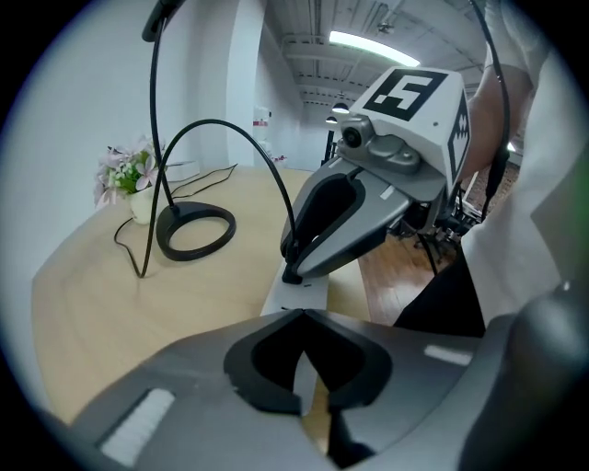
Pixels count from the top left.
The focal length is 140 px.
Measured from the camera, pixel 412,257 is 131.5 cm away.
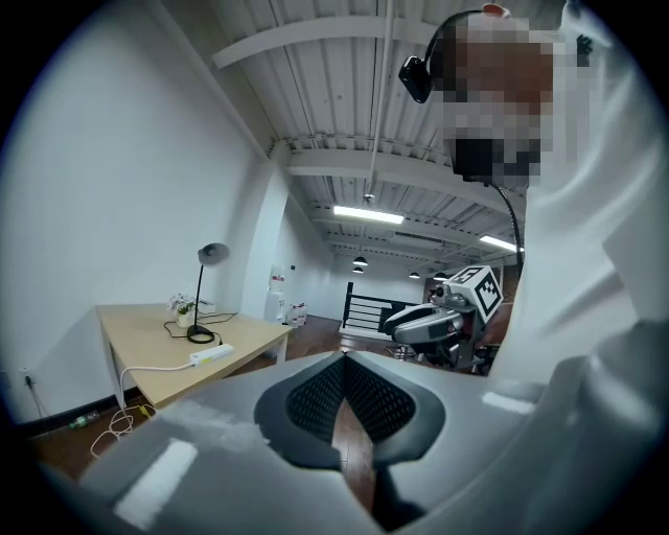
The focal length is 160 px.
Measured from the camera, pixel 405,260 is 452.0 cm away.
